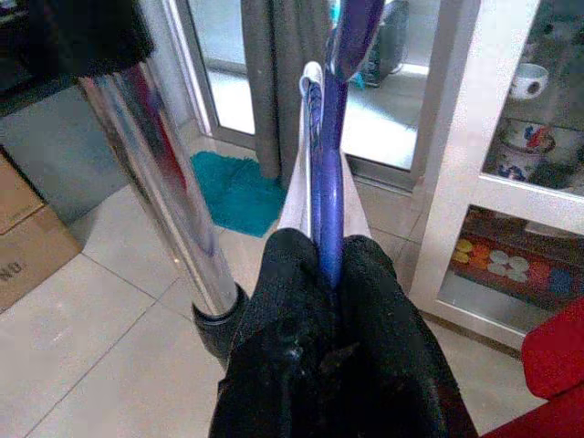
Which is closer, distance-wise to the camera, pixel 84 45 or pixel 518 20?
pixel 84 45

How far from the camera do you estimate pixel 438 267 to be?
0.747 m

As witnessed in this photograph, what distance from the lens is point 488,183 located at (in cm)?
57.3

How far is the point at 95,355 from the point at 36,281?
366 millimetres

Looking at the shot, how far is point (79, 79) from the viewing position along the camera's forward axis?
84 mm

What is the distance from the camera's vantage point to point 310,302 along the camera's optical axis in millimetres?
66

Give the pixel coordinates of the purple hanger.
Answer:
(334, 163)

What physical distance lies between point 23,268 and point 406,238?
114.4 cm

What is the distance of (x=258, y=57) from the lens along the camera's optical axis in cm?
92.2

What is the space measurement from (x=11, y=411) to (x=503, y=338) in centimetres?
114.7

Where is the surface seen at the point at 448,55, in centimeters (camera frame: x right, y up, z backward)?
(38.1, 38.9, -88.5)

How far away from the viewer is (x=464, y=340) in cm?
84.5

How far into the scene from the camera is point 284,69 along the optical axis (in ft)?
2.956

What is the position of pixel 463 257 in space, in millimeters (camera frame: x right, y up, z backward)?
(404, -101, -861)

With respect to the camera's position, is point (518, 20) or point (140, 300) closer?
point (518, 20)

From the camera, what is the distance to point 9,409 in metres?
0.875

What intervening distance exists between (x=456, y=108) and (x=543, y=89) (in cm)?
13.4

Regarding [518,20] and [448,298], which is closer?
[518,20]
